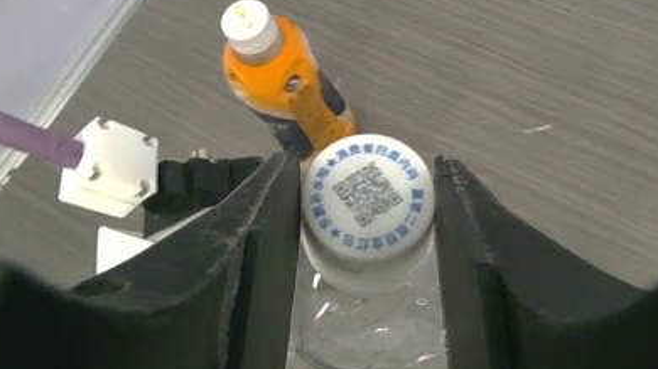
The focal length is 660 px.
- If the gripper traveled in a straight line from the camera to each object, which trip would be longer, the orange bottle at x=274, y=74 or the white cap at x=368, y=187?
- The orange bottle.
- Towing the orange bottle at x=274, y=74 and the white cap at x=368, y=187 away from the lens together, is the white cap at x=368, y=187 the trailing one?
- Yes.
